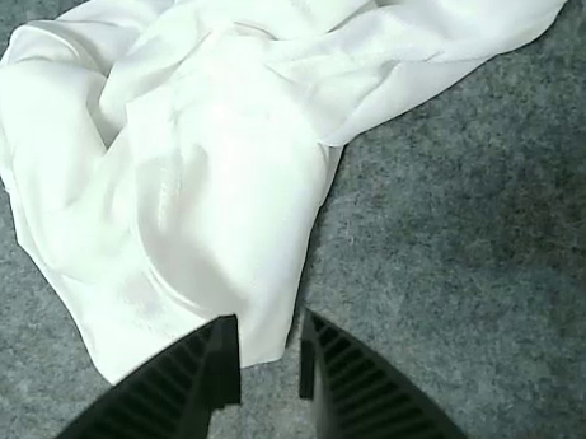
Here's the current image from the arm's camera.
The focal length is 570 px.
What distance is the white shirt at (197, 182) from the camera at?
(1) 209 millimetres
(2) 963 millimetres
(3) 97 millimetres
(4) 448 millimetres
(1) 209 millimetres
What distance is the spot at (313, 308) from the camera at?
(1) 235 millimetres
(2) 160 millimetres
(1) 235 millimetres
What distance is the spot at (87, 271) from the camera at?
(1) 70 millimetres
(2) 210 millimetres
(3) 145 millimetres
(4) 101 millimetres
(2) 210 millimetres
What distance is the spot at (164, 243) from the camera at?
(1) 368 millimetres
(2) 200 millimetres
(2) 200 millimetres
